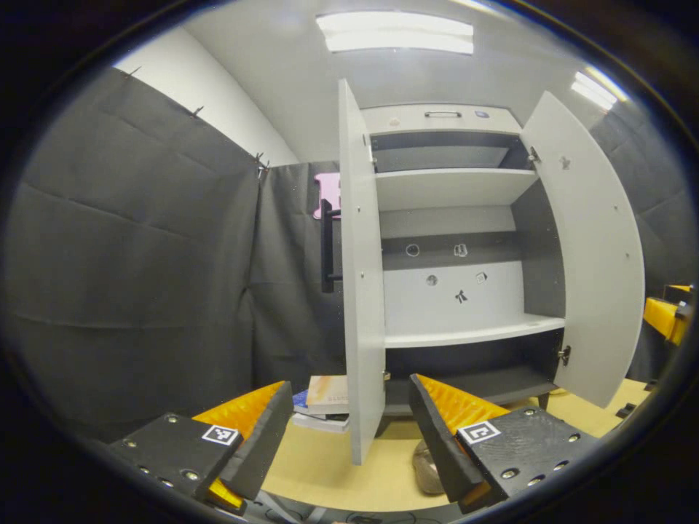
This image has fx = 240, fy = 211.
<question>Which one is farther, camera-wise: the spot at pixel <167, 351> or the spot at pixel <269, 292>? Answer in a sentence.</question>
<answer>That would be the spot at pixel <269, 292>.</answer>
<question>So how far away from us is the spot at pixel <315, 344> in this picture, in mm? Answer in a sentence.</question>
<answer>The depth is 1023mm.</answer>
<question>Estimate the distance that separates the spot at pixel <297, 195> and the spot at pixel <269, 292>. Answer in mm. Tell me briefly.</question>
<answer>Close to 649mm.</answer>
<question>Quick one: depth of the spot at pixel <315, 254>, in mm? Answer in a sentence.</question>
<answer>I'd estimate 1162mm.</answer>
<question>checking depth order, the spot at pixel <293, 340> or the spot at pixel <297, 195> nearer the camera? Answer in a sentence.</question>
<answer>The spot at pixel <293, 340> is nearer.</answer>
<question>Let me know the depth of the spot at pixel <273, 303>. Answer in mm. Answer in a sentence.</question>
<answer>Its depth is about 1080mm.</answer>
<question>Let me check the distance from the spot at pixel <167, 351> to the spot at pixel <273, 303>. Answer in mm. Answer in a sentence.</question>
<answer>It's about 580mm.</answer>
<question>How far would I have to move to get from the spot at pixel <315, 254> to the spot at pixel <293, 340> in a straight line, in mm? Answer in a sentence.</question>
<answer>It comes to 499mm.</answer>
